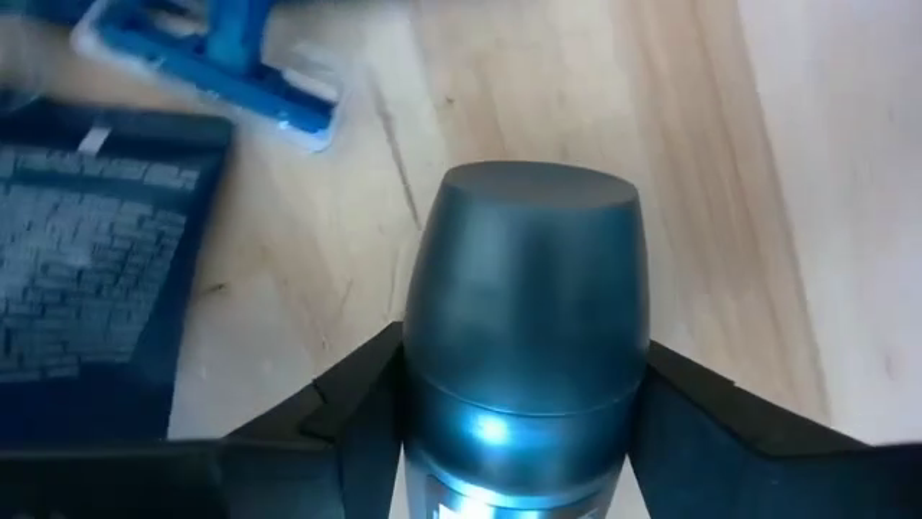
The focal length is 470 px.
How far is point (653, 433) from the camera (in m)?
0.082
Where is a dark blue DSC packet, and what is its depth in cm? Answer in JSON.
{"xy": [110, 170], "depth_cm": 10.5}
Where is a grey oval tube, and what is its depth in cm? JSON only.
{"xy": [526, 329], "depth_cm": 7.1}
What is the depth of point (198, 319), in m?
0.129
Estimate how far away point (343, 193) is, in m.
0.129
